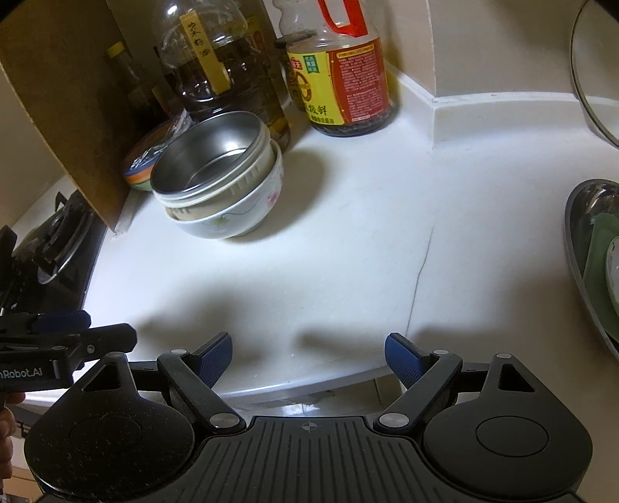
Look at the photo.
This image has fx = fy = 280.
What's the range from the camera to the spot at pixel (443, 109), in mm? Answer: Around 247 millimetres
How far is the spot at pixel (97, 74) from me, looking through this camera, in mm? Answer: Around 302 millimetres
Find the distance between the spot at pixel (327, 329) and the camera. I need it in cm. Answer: Around 21.3 centimetres
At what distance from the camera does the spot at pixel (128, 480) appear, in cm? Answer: Around 3.3 centimetres
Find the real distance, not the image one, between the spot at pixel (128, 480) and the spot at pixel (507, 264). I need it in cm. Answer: Around 25.7 centimetres
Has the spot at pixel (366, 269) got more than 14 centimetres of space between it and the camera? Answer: Yes
